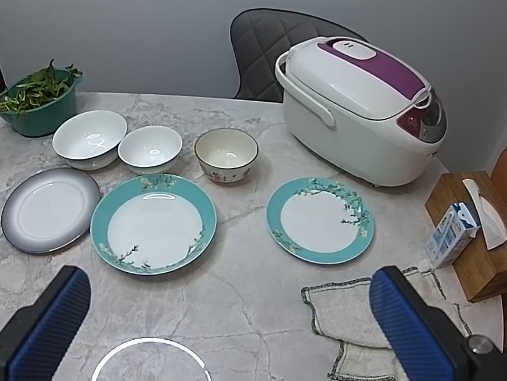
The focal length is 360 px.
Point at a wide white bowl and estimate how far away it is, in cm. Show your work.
Location: (151, 148)
Edges: (130, 168), (170, 128)
Size in the image = √((170 - 130)² + (168 - 128)²) = 57 px
Real size ≈ 11.2 cm
Distance from the camera = focal length · real size / size in the image = 360 · 11.2 / 57 = 70.7 cm
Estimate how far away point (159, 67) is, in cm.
122.6
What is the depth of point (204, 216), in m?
0.589
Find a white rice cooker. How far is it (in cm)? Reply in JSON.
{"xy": [358, 106], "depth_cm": 54.3}
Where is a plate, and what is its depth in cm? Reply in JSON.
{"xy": [316, 219], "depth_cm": 59.9}
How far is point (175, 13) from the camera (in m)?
1.080
